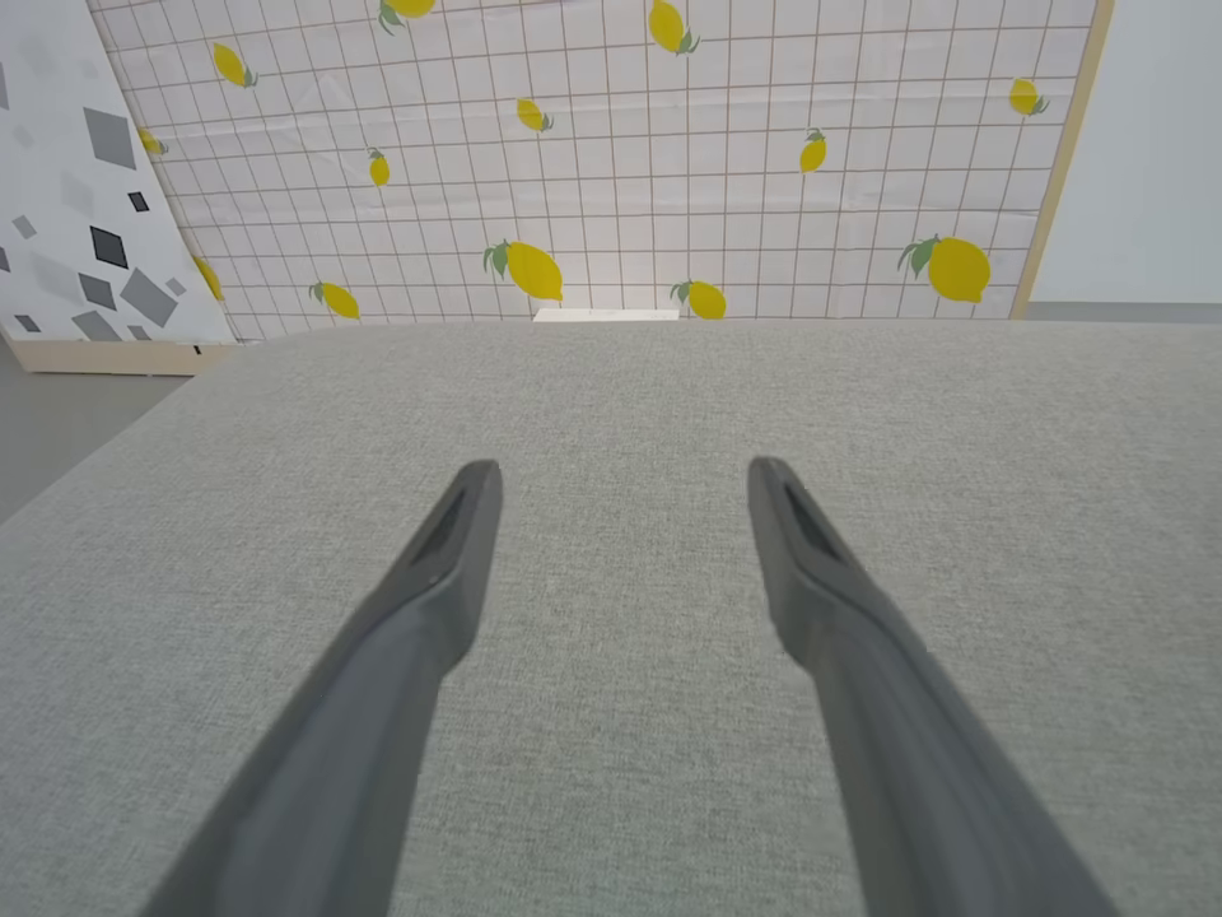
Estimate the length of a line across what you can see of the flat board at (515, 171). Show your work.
Actual size ≈ 126.7 cm
Endpoints: (155, 171), (1062, 171)
Size in pixels = 1062 − 155 = 907 px
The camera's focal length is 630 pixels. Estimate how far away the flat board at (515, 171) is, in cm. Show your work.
Depth = focal length × actual size ÷ size in pixels = 630 × 126.7 ÷ 907 = 88.0 cm
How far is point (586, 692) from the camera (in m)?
0.193
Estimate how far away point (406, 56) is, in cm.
79.5
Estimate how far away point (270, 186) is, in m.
0.933
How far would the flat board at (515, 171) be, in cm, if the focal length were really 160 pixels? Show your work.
Depth = focal length × actual size ÷ size in pixels = 160 × 126.7 ÷ 907 = 22.4 cm
